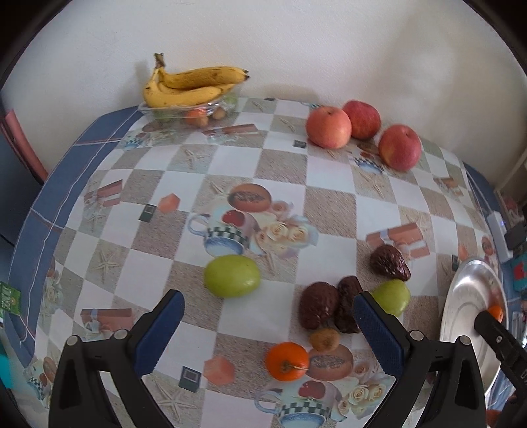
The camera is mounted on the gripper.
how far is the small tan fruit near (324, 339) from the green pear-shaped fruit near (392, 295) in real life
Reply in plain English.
From the green pear-shaped fruit near (392, 295) to the small tan fruit near (324, 339) it is 7.7cm.
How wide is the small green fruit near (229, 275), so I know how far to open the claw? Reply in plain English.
Measured across, the small green fruit near (229, 275) comes to 4.9cm.
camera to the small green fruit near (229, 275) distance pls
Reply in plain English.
The small green fruit near (229, 275) is at a depth of 16.6cm.
